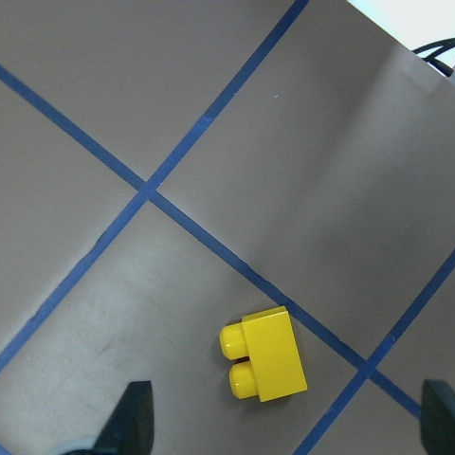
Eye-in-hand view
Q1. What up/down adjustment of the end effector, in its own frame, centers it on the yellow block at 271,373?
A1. 2.9in down

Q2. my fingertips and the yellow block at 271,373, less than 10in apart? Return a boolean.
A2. True

